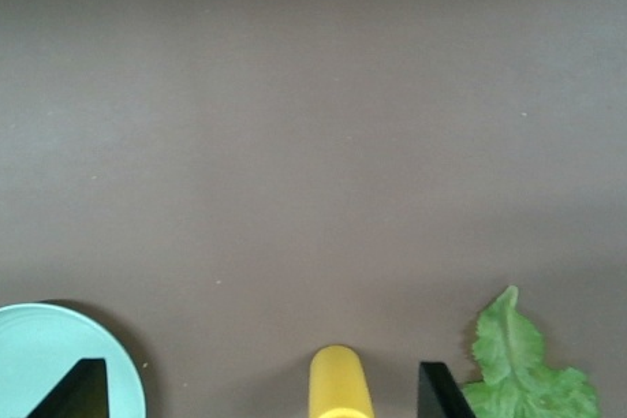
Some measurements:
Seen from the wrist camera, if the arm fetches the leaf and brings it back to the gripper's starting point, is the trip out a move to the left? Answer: no
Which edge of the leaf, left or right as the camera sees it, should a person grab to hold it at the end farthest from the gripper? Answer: right
